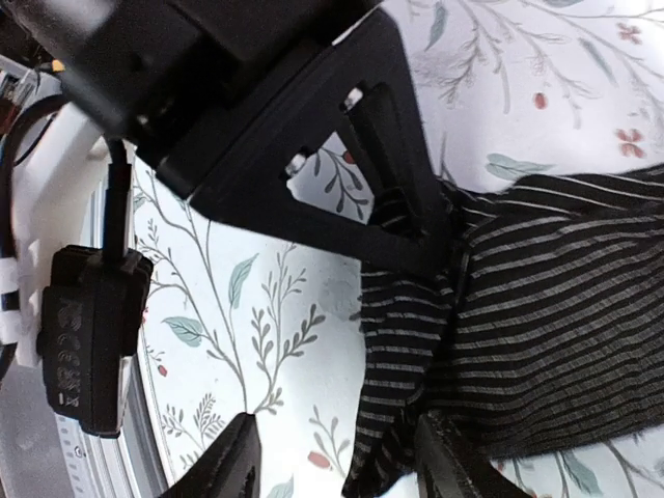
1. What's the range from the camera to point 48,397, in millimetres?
about 63 mm
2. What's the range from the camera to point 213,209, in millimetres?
about 66 mm
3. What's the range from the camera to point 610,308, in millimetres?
about 92 mm
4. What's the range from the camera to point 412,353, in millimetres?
about 104 mm
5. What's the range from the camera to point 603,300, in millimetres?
about 94 mm
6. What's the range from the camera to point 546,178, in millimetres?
about 109 mm
